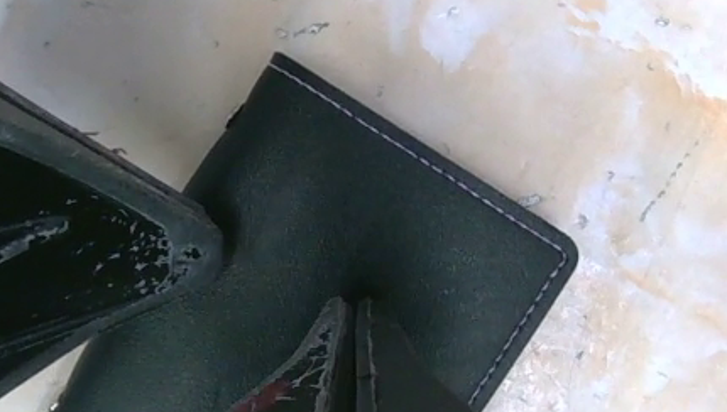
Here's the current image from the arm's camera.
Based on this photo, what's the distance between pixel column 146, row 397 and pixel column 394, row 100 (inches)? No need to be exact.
3 inches

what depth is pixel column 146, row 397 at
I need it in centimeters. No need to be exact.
16 centimeters

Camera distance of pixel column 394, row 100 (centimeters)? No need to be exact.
16 centimeters

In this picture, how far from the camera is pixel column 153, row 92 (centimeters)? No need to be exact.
16 centimeters

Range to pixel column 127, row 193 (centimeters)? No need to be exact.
12 centimeters

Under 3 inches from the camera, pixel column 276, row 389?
no

